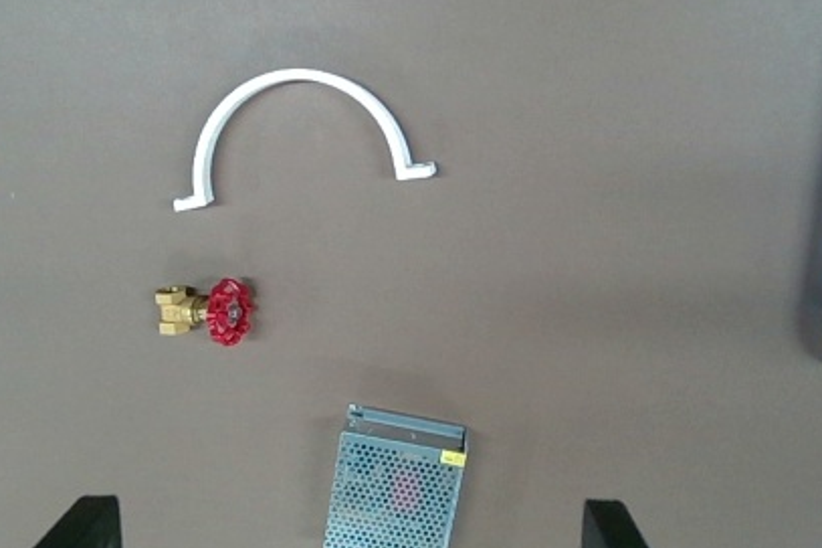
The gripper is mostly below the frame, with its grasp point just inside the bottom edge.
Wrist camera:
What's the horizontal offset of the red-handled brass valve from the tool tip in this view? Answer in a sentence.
Measured left/right from the fingertips, the red-handled brass valve sits 12.3 centimetres left.
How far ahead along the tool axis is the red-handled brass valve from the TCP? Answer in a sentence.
For the fingertips to be even with the red-handled brass valve, the arm must advance 42.8 centimetres.
